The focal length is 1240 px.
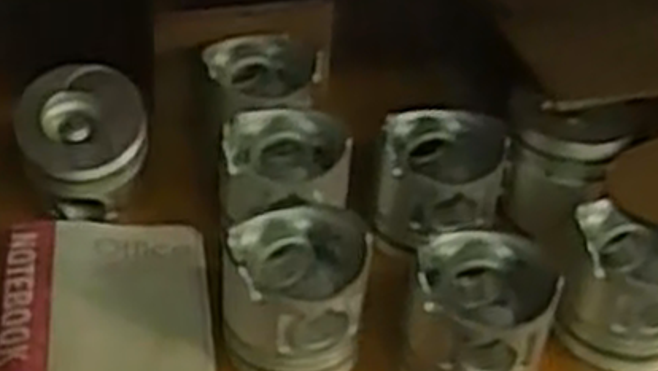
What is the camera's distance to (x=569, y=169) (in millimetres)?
886

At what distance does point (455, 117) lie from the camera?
0.905 metres

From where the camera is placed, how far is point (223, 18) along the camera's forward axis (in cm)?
94.8

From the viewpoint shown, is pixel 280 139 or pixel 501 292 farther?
pixel 280 139

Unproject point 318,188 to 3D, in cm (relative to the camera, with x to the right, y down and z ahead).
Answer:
(-0.7, 0.2, 81.9)

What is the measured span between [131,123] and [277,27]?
0.146 meters

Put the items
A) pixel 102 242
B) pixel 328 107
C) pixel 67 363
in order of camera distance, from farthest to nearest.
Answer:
pixel 328 107 > pixel 102 242 > pixel 67 363

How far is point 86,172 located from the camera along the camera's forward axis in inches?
32.94

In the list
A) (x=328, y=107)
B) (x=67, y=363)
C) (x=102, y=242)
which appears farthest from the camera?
(x=328, y=107)

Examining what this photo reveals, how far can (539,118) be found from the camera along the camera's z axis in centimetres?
91.6

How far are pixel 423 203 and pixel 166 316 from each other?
190mm

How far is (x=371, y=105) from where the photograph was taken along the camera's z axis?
3.106 ft

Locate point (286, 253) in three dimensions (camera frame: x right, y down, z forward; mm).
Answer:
(-27, 44, 799)

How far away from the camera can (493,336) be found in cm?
74.5

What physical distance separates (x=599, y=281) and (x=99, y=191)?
34.0cm

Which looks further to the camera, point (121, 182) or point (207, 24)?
point (207, 24)

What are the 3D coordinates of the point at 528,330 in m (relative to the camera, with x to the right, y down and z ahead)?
(0.118, 0.086, 0.744)

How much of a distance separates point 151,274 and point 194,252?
3.5 centimetres

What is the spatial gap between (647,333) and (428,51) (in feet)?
1.274

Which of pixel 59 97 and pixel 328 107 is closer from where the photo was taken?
pixel 59 97

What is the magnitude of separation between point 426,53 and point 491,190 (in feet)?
0.901

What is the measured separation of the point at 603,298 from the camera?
0.800 meters

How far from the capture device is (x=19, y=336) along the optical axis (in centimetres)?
77.8
